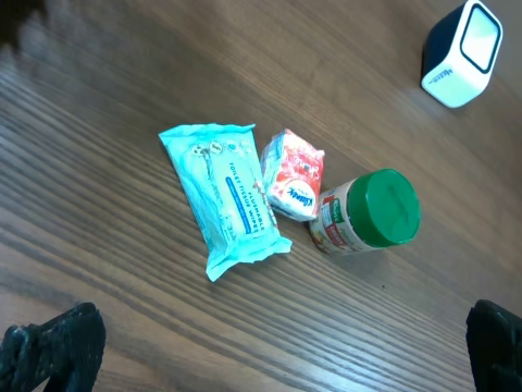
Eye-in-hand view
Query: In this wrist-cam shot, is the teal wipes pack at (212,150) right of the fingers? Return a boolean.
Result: false
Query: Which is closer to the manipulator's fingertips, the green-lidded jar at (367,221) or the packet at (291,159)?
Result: the green-lidded jar
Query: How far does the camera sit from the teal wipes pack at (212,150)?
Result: 0.284 meters
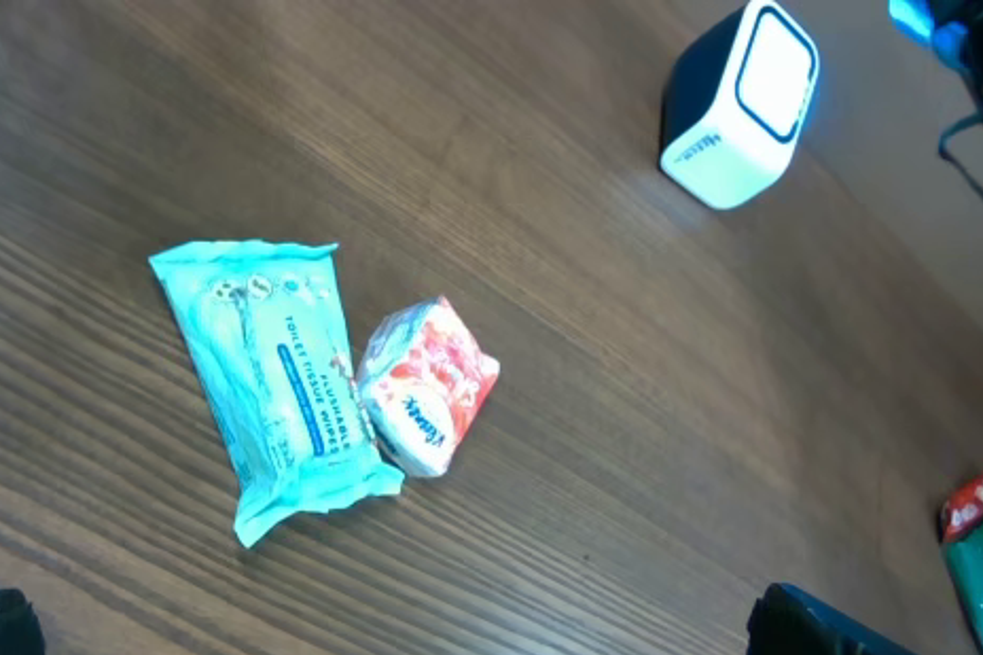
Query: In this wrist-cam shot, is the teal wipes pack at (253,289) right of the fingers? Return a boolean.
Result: false
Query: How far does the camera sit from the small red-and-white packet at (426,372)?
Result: 0.314 meters
